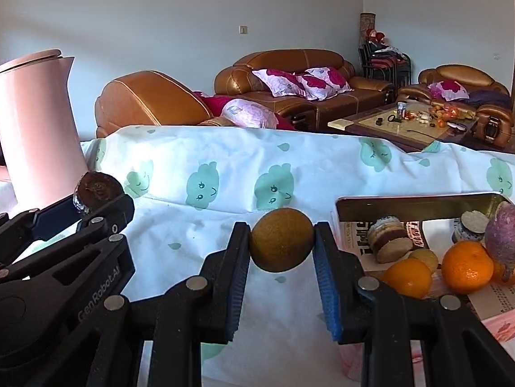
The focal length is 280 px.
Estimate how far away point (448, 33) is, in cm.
326.2
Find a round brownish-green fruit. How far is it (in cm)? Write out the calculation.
Pixel: (281, 239)
Opposite edges: (282, 207), (282, 272)
Apparent size = 272 − 207 = 65 px
Real size ≈ 2.7 cm
Distance = focal length × real size ÷ apparent size = 280 × 2.7 ÷ 65 = 11.6 cm
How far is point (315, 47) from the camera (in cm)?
349.7
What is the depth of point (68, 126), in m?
0.31
